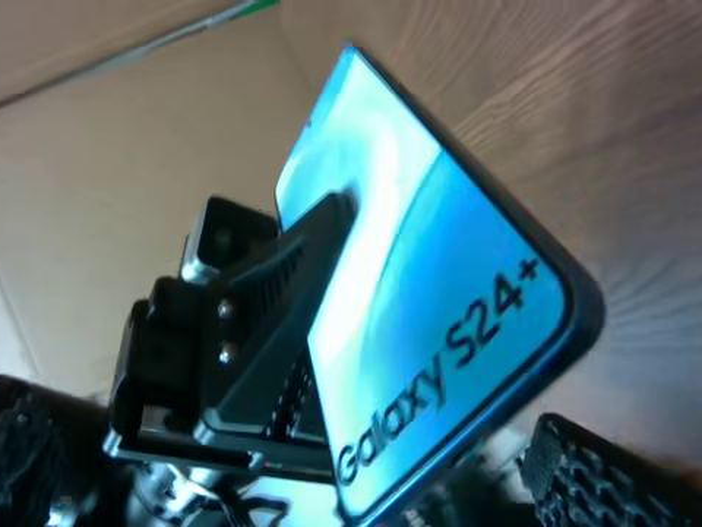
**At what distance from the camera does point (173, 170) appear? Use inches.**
34.2 in

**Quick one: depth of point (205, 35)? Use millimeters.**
896 mm

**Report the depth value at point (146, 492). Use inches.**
7.8 in

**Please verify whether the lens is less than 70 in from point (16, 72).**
Yes

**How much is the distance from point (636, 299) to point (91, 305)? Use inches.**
32.1 in

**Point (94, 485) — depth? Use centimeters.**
19.2 cm

